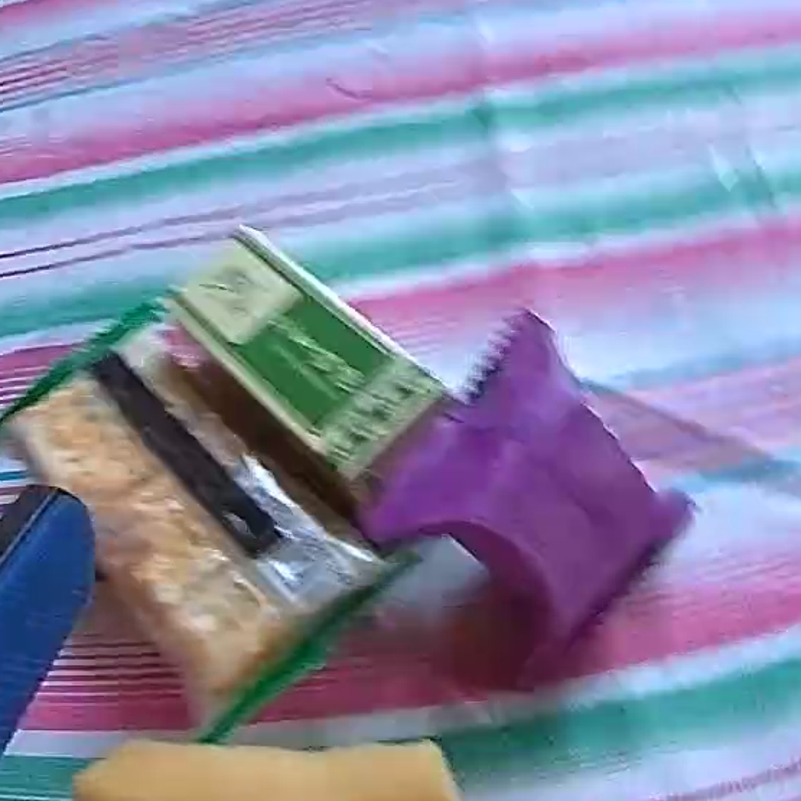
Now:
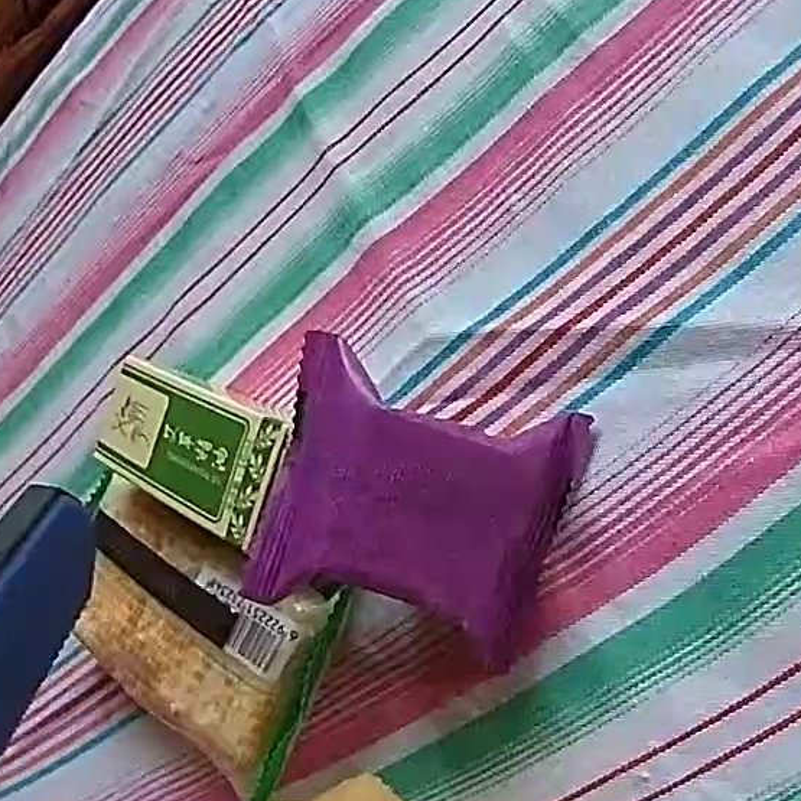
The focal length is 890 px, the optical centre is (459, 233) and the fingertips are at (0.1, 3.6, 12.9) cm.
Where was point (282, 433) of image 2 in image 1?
[437, 385]
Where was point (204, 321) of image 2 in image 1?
[302, 236]
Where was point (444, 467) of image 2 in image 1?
[615, 486]
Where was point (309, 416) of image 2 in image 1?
[504, 384]
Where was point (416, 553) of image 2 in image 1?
[559, 550]
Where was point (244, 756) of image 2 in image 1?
[226, 680]
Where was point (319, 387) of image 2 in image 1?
[526, 364]
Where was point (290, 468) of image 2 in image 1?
[451, 421]
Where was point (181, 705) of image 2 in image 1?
[171, 598]
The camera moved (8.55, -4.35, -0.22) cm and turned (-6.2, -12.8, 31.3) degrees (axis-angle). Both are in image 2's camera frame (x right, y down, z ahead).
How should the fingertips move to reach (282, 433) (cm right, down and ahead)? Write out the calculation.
In image 1: (437, 385)
Lens distortion: small
With the camera's turn undone = (437, 385) rotated by (6.2, 12.8, -31.3) degrees = (686, 230)
Shift in x = 686 − 282 = 404 px
Pixels from centre = 686 − 459 = 227 px
Depth = (focal length × move right − pixels from centre × move ahead) ÷ shift = (890 × 8.55 − 227 × (-0.22)) ÷ 404 = (7609.5 − (-49.94)) ÷ 404 = 7659.44 ÷ 404 = 19.0 cm
Right of the camera ≈ -3.9 cm
Down from the camera ≈ 4.4 cm
Offset = (right, down, depth) − fingertips = (-3.9, 4.4, 19.0) − (0.1, 3.6, 12.9) = (-4.0, 0.8, 6.1) cm
Between the fingers? no
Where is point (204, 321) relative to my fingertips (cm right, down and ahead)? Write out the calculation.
In image 1: (302, 236)
Lens distortion: small
With the camera's turn undone = (302, 236) rotated by (6.2, 12.8, -31.3) degrees = (491, 172)
Shift in x = 491 − 204 = 287 px
Pixels from centre = 491 − 459 = 32 px
Depth = (focal length × move right − pixels from centre × move ahead) ÷ shift = (890 × 8.55 − 32 × (-0.22)) ÷ 287 = (7609.5 − (-7.04)) ÷ 287 = 7616.54 ÷ 287 = 26.5 cm
Right of the camera ≈ -7.9 cm
Down from the camera ≈ 2.7 cm
Offset = (right, down, depth) − fingertips = (-7.9, 2.7, 26.5) − (0.1, 3.6, 12.9) = (-8.0, -0.9, 13.6) cm
Between the fingers? no
